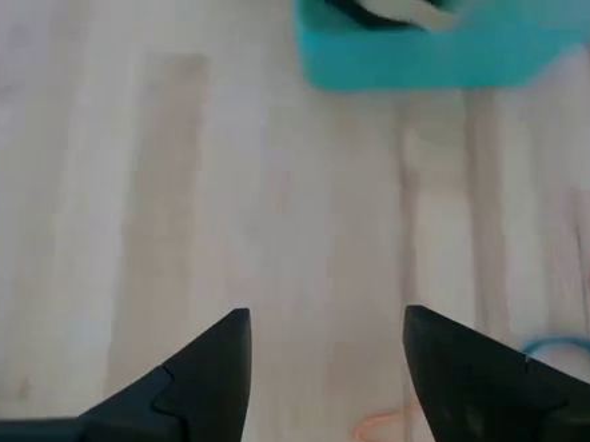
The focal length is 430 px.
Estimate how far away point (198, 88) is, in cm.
31.3
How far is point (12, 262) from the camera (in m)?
0.29
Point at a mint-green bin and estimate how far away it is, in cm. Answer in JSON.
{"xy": [511, 34], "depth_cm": 24.8}
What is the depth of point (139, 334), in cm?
27.4
